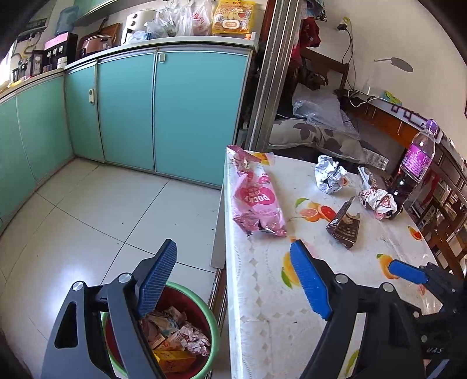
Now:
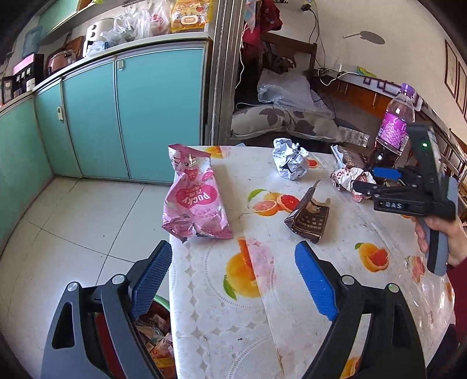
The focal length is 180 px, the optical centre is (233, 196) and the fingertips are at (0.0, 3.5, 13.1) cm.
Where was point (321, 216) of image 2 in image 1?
[353, 227]
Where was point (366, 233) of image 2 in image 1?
[385, 246]
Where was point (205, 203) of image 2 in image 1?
[265, 203]
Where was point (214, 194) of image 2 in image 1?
[272, 196]
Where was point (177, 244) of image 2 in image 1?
[241, 237]
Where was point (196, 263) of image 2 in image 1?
[258, 256]
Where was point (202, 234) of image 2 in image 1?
[267, 230]
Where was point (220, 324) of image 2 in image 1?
[280, 309]
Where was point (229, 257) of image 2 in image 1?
[284, 252]
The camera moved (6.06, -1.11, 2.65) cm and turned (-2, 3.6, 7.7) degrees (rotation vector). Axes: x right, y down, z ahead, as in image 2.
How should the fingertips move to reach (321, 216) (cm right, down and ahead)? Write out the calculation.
In image 1: (353, 227)
Lens distortion: too large to triangulate
Depth ≈ 21.9 cm
Right of the camera ≈ 11.7 cm
Down from the camera ≈ 2.7 cm
From the fingertips = (right, down, depth) − fingertips = (11.7, 2.7, 21.9) − (0.0, 3.5, 13.1) = (11.7, -0.8, 8.8) cm
Would the fingertips close on that exact spot? no
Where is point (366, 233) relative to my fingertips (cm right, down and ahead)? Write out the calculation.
In image 1: (385, 246)
Lens distortion: too large to triangulate
Depth ≈ 22.3 cm
Right of the camera ≈ 21.0 cm
Down from the camera ≈ 5.8 cm
From the fingertips = (right, down, depth) − fingertips = (21.0, 5.8, 22.3) − (0.0, 3.5, 13.1) = (21.0, 2.3, 9.2) cm
Would the fingertips close on that exact spot? no
